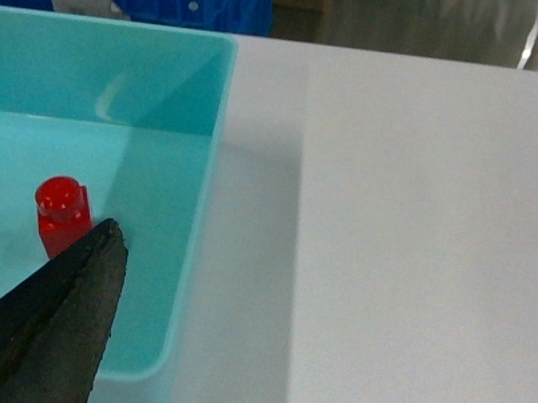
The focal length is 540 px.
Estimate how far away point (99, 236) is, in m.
0.092
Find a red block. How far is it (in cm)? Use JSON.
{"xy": [62, 212], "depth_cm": 32.5}
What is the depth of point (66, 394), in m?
0.079
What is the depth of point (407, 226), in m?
0.419
